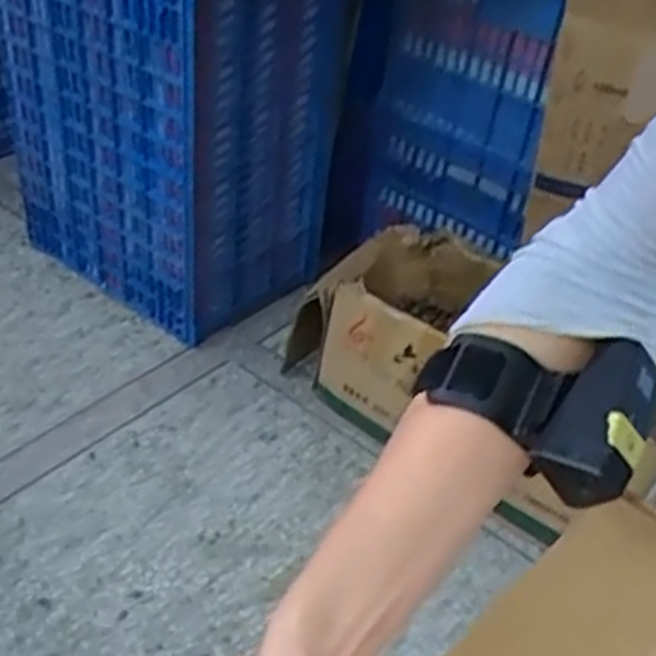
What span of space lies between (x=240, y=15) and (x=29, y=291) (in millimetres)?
845

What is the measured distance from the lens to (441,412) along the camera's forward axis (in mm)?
364

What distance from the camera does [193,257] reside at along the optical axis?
177.0 cm

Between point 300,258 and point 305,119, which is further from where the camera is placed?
point 300,258

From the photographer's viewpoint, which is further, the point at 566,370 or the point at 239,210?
the point at 239,210

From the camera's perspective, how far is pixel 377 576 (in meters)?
0.332

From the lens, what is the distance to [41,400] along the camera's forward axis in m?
1.676

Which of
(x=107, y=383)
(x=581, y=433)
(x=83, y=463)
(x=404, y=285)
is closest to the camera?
(x=581, y=433)

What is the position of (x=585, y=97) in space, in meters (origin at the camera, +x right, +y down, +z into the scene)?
(0.448, -0.401, 1.537)

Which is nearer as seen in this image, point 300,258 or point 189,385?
point 189,385

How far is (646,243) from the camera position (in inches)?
14.35

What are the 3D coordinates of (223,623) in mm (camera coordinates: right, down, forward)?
(-165, 471, 1308)

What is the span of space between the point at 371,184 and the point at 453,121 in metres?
0.300

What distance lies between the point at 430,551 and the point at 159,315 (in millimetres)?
1609

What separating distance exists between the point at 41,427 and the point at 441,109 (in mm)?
1090

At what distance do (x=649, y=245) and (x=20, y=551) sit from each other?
1266 mm

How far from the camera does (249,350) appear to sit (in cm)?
189.6

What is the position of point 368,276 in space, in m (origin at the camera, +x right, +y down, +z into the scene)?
(0.088, -0.110, 1.859)

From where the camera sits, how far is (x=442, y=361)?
0.376 m

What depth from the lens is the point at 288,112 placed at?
71.62 inches

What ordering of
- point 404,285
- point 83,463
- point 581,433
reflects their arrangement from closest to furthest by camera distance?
point 581,433 < point 83,463 < point 404,285

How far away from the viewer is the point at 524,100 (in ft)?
5.815

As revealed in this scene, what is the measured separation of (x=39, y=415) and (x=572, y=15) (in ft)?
4.003
